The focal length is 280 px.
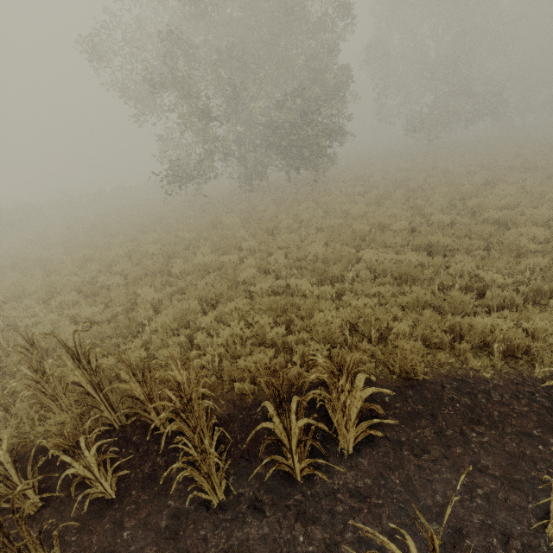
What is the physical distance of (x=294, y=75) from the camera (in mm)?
17297

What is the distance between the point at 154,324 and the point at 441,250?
7746 mm

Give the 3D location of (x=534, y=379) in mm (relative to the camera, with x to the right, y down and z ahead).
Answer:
(3910, 1565, 4191)

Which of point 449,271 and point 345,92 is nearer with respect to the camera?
point 449,271

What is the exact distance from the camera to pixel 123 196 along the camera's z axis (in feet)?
95.6

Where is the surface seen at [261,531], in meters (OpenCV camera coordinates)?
(-0.17, 2.83, 3.06)

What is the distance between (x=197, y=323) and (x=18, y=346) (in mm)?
3086

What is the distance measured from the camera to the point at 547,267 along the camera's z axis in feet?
19.7

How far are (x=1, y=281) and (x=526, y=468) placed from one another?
612 inches

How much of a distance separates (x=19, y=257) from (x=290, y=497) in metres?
15.7

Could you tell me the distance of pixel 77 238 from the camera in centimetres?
1530

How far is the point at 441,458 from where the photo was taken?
3445 millimetres

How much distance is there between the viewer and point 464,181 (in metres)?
13.9

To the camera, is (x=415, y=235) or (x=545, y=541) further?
(x=415, y=235)

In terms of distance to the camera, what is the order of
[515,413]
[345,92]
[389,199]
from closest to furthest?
1. [515,413]
2. [389,199]
3. [345,92]

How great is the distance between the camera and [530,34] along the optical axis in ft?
99.9

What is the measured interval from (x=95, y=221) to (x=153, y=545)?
64.2 feet

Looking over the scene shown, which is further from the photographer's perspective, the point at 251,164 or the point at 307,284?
the point at 251,164

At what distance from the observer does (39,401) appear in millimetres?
4359

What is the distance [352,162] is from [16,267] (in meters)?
28.1

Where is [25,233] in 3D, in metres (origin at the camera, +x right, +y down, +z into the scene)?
(-16.87, -2.87, 18.58)

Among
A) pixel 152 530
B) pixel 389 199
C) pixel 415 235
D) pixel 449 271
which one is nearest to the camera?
pixel 152 530

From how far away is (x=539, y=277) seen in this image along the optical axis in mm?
5914
